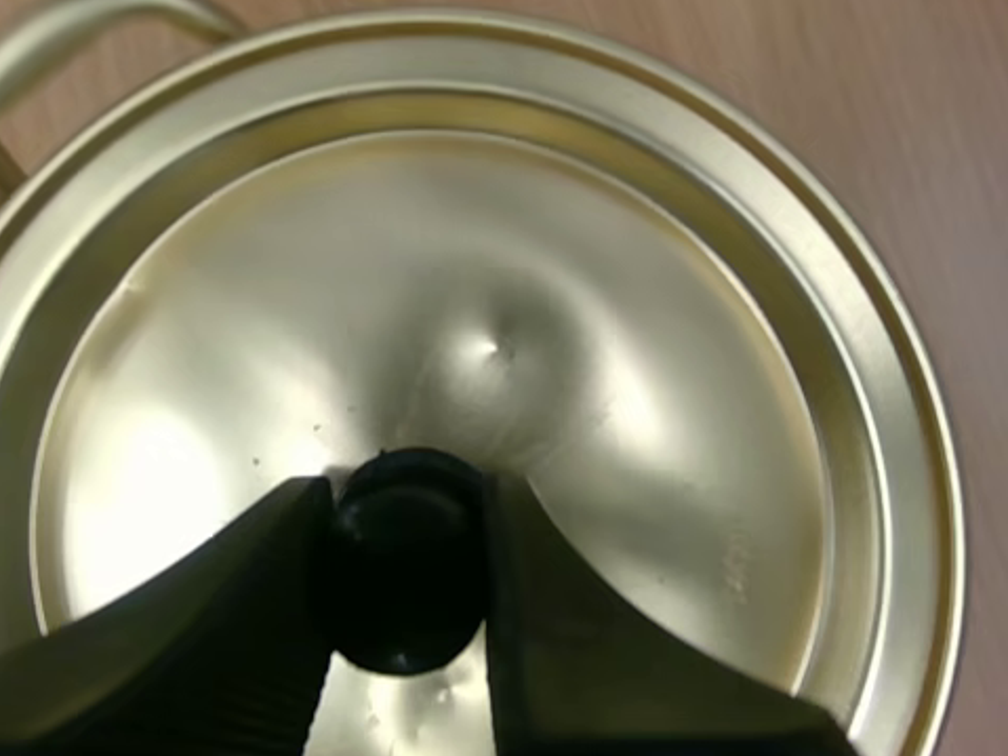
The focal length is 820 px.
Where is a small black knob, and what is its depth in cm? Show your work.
Position in the image: (407, 538)
Opposite edges: (405, 451), (405, 674)
Size in the image = 674 − 451 = 223 px
True size ≈ 3.2 cm
Depth = focal length × true size ÷ size in the image = 820 × 3.2 ÷ 223 = 11.8 cm
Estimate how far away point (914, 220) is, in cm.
20.6
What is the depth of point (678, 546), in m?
0.142
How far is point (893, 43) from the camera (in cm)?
21.0
